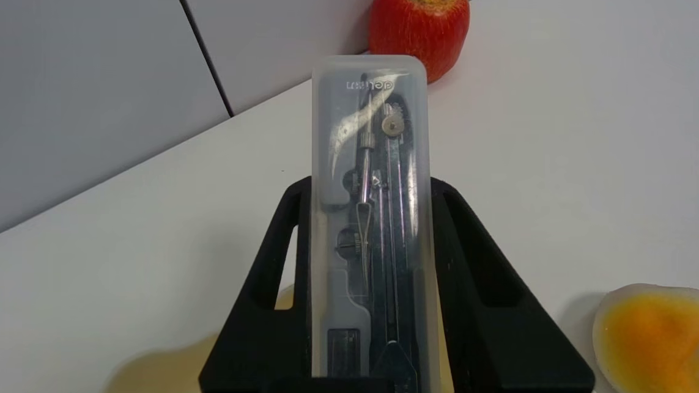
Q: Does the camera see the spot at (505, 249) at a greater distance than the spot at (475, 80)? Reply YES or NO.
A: NO
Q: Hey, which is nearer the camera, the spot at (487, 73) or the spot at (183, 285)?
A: the spot at (183, 285)
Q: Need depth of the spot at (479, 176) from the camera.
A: 29.0 cm
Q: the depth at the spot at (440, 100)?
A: 33.2 cm
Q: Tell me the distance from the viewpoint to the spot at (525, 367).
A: 6.9 cm
